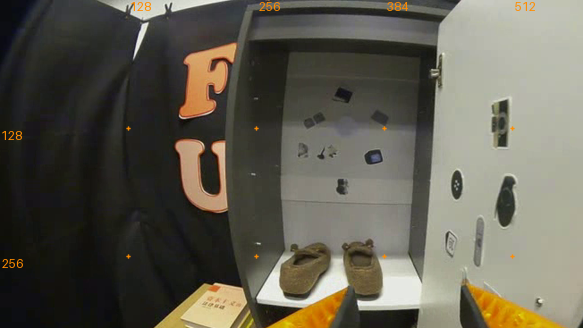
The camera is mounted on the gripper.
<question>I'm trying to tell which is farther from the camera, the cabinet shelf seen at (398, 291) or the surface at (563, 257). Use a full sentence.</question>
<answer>Comparing the surface at (563, 257) and the cabinet shelf seen at (398, 291), the more distant object is the cabinet shelf seen at (398, 291).</answer>
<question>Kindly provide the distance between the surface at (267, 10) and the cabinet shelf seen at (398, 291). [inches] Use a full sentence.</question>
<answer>The direct distance between the surface at (267, 10) and the cabinet shelf seen at (398, 291) works out to 26.4 in.</answer>
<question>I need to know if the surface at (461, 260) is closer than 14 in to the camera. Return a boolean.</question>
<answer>true</answer>
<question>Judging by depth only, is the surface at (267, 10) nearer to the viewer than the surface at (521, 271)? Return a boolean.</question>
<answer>false</answer>
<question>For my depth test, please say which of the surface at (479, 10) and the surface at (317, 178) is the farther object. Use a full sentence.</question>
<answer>Between the surface at (479, 10) and the surface at (317, 178), the one lying at greater depth is the surface at (317, 178).</answer>
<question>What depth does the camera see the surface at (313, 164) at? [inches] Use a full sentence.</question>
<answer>In camera coordinates, the surface at (313, 164) has a depth of 29.9 in.</answer>
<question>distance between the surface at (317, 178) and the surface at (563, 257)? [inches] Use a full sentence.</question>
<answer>From the surface at (317, 178) to the surface at (563, 257) it is 25.9 in.</answer>
